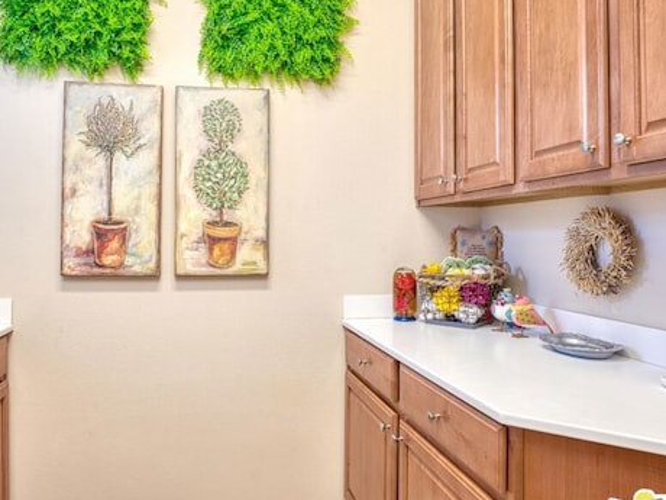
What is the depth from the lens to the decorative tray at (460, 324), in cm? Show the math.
Edges: (422, 321), (491, 324)
Physical size across the view ≈ 28.8 cm
Apparent size = sqrt((491 - 422)^2 + (324 - 321)^2) = 69 px
Focal length ≈ 460 px
Distance = focal length * physical size / apparent size = 460 * 28.8 / 69 = 192.0 cm
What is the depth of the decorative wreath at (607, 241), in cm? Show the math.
Edges: (600, 206), (600, 296)
Physical size across the view ≈ 29.5 cm
Apparent size = 296 - 206 = 90 px
Distance = focal length * physical size / apparent size = 460 * 29.5 / 90 = 150.8 cm
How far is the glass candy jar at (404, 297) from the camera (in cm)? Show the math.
Edges: (404, 267), (404, 321)
Physical size across the view ≈ 23.7 cm
Apparent size = 321 - 267 = 54 px
Distance = focal length * physical size / apparent size = 460 * 23.7 / 54 = 201.9 cm
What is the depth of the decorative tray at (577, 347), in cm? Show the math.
Edges: (540, 335), (622, 352)
Physical size across the view ≈ 26.0 cm
Apparent size = sqrt((622 - 540)^2 + (352 - 335)^2) = 84 px
Distance = focal length * physical size / apparent size = 460 * 26.0 / 84 = 142.4 cm
